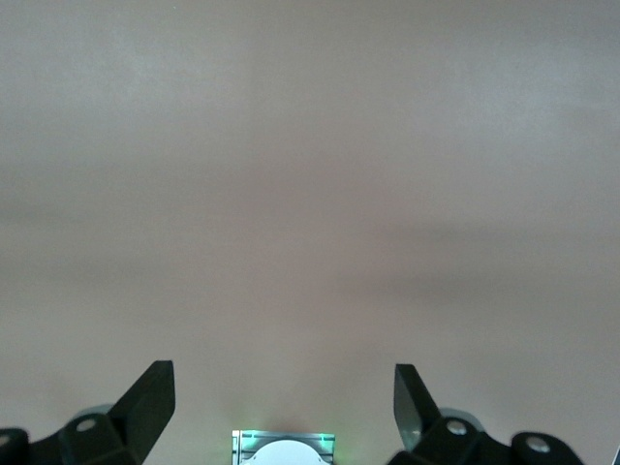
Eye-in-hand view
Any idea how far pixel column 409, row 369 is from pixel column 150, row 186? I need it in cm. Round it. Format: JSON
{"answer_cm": 54}
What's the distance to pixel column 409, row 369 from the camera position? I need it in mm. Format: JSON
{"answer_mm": 139}
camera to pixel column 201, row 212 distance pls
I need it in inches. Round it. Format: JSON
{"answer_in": 23}
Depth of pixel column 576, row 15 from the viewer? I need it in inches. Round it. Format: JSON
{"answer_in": 21}
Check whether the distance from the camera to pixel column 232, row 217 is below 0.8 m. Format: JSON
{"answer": true}
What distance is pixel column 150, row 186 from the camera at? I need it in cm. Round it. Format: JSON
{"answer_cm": 58}
